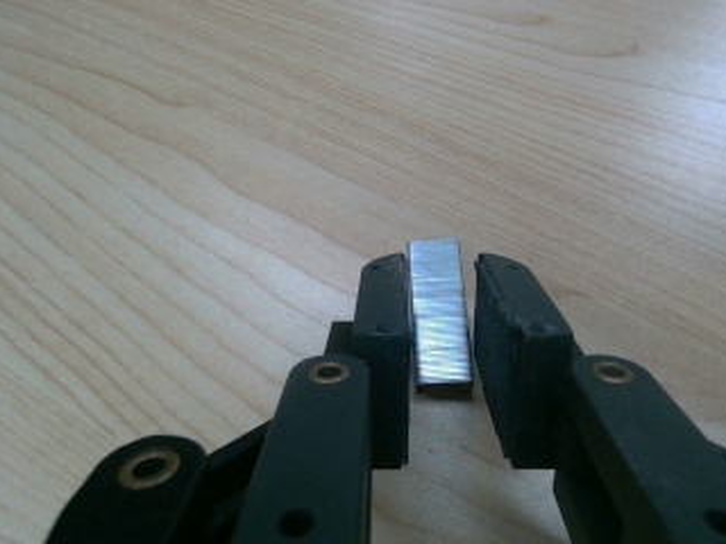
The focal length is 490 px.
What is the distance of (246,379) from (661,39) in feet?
0.55

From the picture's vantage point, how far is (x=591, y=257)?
0.12 metres

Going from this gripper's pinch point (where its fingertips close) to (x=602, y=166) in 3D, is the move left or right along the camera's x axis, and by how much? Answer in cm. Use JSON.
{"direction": "right", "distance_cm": 5.0}

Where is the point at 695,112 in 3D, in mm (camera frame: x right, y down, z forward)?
(100, -48, 140)

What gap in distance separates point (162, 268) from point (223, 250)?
0.02m

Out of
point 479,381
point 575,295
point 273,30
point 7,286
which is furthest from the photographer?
point 273,30

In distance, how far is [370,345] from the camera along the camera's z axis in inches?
2.91

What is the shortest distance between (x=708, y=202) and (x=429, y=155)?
0.08m

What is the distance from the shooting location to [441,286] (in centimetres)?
9.6

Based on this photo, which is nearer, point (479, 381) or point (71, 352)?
point (479, 381)

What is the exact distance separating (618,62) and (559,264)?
0.267 feet

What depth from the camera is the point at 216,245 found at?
0.449ft

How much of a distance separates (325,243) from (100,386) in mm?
63

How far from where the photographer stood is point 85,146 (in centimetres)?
16.3

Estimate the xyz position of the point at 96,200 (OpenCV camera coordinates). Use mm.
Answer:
(-78, -21, 150)

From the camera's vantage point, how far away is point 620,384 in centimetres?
6.3

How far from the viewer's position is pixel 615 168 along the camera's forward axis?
0.13 meters

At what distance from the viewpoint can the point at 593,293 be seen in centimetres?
11.6

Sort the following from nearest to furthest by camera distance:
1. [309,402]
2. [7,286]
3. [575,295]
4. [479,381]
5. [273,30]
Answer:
1. [309,402]
2. [479,381]
3. [575,295]
4. [7,286]
5. [273,30]

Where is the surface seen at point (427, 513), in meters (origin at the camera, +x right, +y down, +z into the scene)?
(0.013, 0.048, 0.098)

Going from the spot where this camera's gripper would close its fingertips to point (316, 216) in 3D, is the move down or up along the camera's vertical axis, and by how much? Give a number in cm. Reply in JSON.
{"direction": "up", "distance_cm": 2.2}

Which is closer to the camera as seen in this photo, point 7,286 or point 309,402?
point 309,402

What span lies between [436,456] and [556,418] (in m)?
0.04

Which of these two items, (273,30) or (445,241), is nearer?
(445,241)

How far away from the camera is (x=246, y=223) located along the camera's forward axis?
0.457ft

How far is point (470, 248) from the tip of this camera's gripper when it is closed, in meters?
0.02

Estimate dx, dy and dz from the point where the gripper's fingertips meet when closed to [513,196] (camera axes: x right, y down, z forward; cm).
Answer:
(2.4, -2.7, 2.2)
